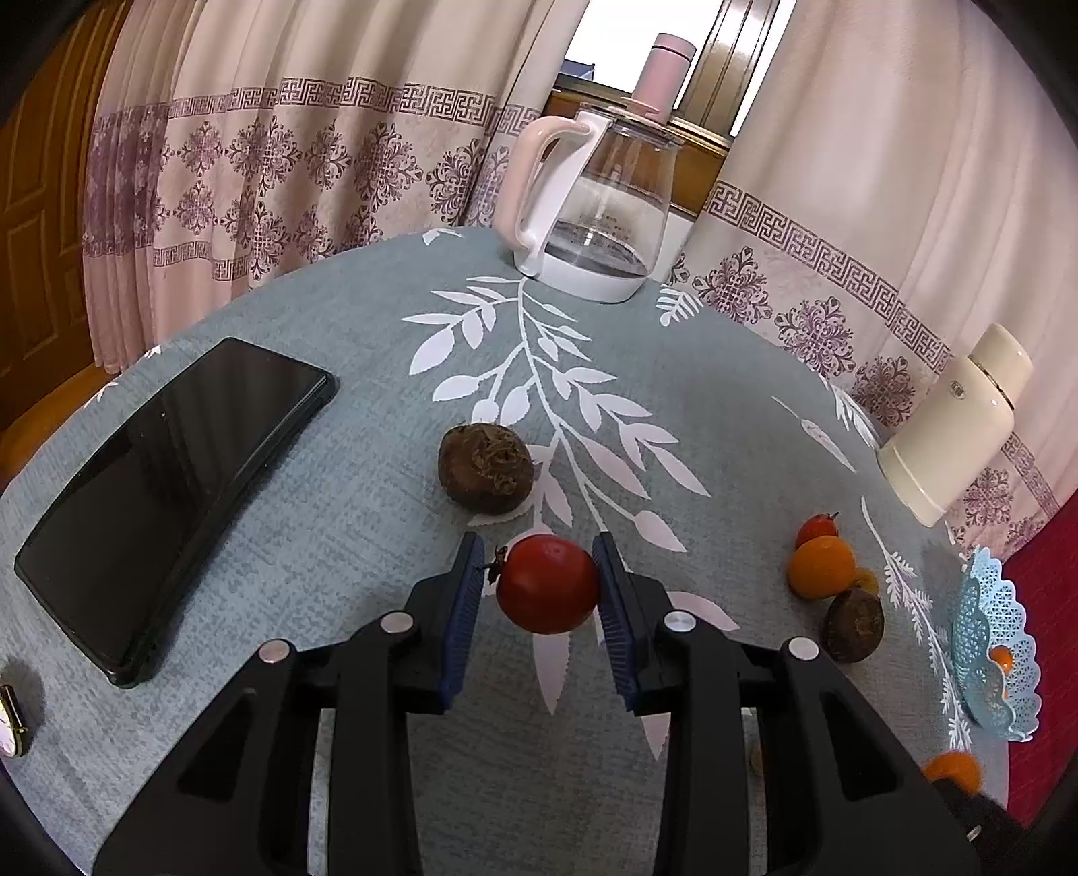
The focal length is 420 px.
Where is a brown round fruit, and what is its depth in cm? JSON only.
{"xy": [485, 470], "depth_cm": 15.9}
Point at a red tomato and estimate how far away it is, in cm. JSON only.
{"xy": [547, 585], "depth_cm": 10.3}
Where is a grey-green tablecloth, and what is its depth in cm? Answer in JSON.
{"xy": [337, 607], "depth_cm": 11.5}
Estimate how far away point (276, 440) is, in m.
0.145
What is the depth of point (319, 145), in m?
0.504
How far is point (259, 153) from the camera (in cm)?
54.6
